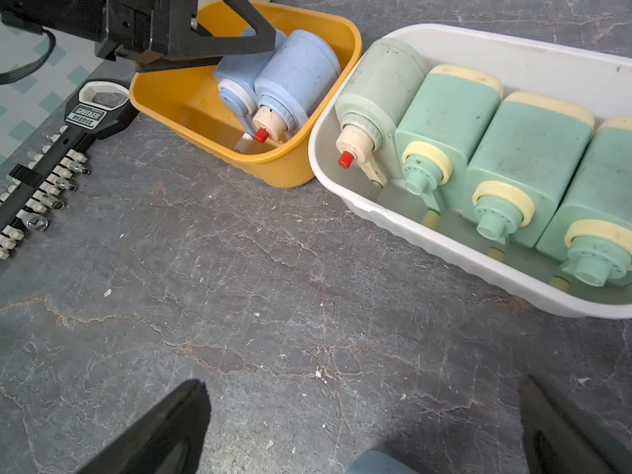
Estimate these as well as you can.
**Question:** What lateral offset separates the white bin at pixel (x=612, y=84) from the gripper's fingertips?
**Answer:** Approximately 0.176 meters right.

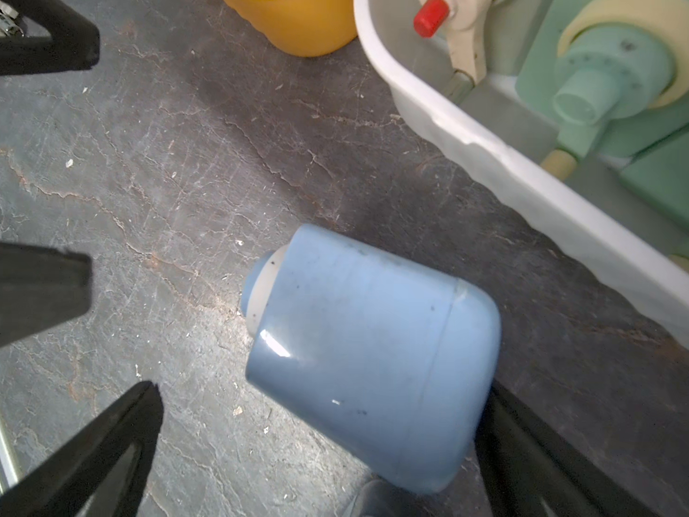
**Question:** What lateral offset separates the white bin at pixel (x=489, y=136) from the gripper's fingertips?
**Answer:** Approximately 0.054 meters right.

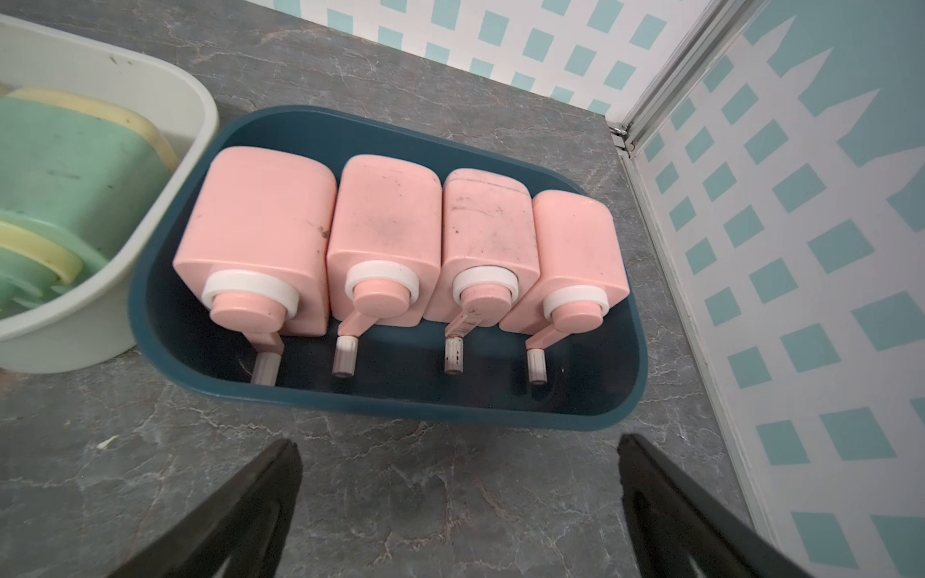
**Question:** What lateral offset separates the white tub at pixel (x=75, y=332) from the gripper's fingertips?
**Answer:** Approximately 0.156 meters left.

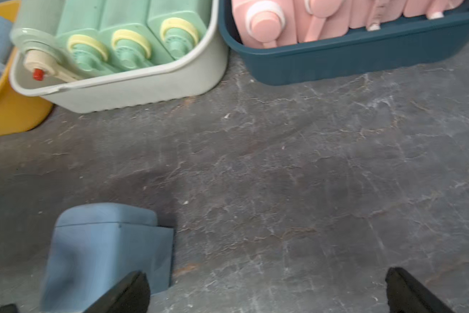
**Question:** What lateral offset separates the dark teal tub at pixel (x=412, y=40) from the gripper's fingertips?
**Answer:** Approximately 0.119 meters right.

